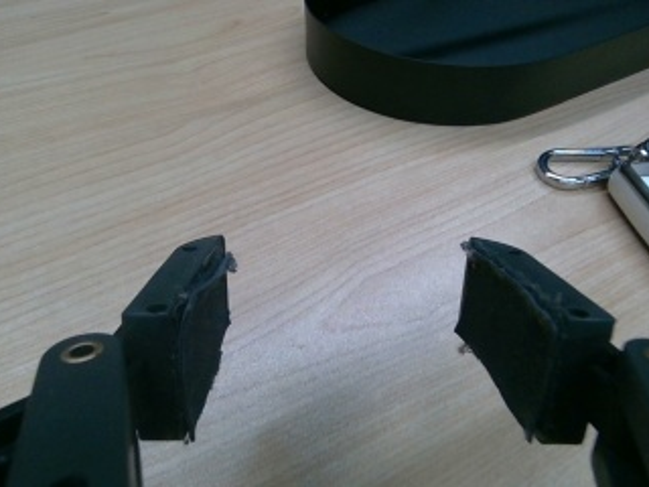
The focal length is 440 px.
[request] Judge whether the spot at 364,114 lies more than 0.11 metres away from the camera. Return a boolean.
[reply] True
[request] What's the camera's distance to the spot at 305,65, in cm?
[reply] ~24.5 centimetres.
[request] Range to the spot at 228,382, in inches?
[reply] ~5.1 inches.
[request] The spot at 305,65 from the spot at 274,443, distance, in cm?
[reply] ~19.8 centimetres.
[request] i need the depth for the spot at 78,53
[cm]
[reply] ~25.5 centimetres.
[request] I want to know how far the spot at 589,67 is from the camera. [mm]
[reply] ~212 millimetres.
